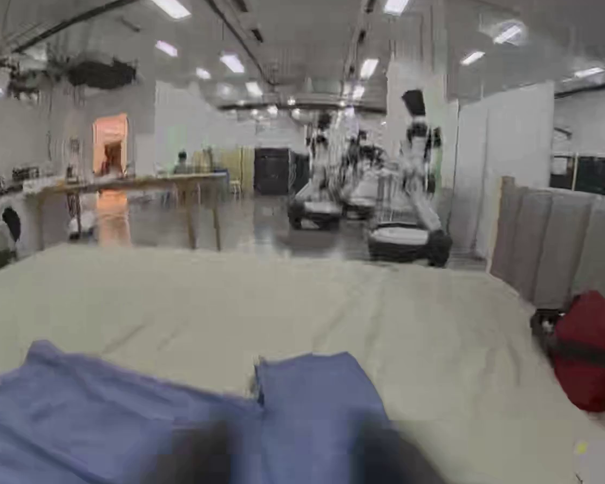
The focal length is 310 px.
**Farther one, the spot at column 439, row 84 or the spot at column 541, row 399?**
the spot at column 439, row 84

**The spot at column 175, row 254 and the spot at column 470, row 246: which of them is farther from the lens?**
the spot at column 470, row 246

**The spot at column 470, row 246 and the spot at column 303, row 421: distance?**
342.4 cm

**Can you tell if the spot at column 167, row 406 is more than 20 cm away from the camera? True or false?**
true

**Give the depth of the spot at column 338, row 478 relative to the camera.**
25.7 cm

